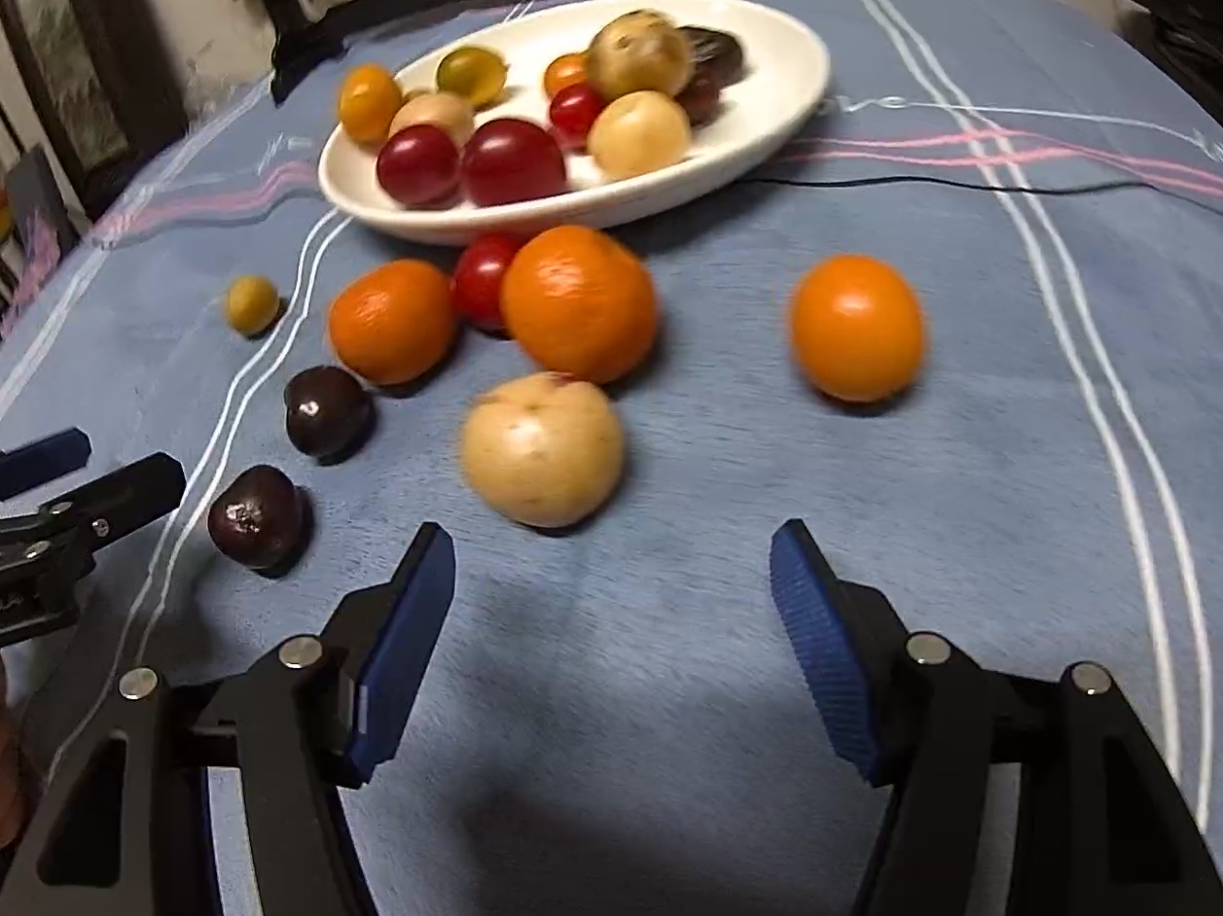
Before the grasp: does the pale tan fruit at (544,463) fit within a 3.1 cm grip aperture?

No

Pick the farther one: the lone orange at (858,327) or the plate at (780,135).

The plate

What's the depth of the pale tan fruit at (544,463) in this frame in centimetres?

13.7 cm

